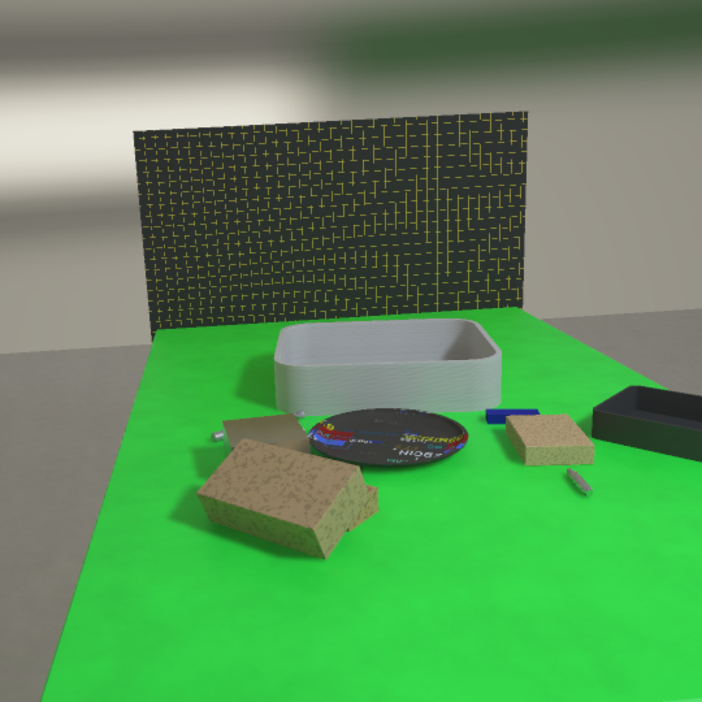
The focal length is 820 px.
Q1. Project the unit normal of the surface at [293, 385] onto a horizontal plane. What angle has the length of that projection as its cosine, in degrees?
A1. 0 degrees

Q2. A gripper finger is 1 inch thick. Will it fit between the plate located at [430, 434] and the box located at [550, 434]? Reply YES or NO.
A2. YES

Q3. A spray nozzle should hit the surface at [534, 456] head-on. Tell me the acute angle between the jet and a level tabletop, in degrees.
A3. 0 degrees

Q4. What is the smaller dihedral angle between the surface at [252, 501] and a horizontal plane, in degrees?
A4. 25 degrees

